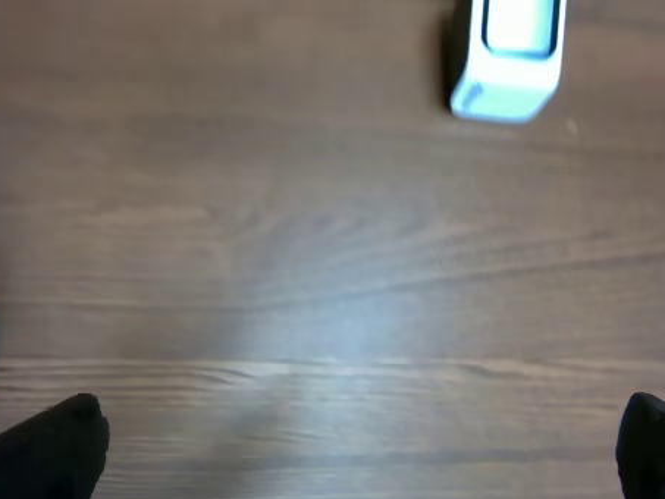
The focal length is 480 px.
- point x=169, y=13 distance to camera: 44 cm
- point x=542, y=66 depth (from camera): 42 cm
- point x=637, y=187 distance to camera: 48 cm
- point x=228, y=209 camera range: 40 cm
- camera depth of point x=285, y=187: 41 cm
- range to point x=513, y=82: 42 cm
